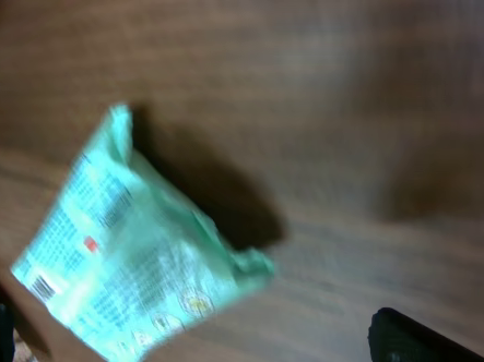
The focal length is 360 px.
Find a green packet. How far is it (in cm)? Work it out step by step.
Position in the image: (130, 267)
Edge pixels: (65, 185), (194, 323)
Apparent size = √((194 − 65)² + (323 − 185)²) = 189 px
Actual size ≈ 7.2 cm
Depth = focal length × actual size / apparent size = 360 × 7.2 / 189 = 13.7 cm
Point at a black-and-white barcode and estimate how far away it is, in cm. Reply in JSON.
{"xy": [43, 290], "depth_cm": 16.8}
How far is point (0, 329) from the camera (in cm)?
8.9
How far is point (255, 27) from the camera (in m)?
0.105
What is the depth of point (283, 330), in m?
0.149
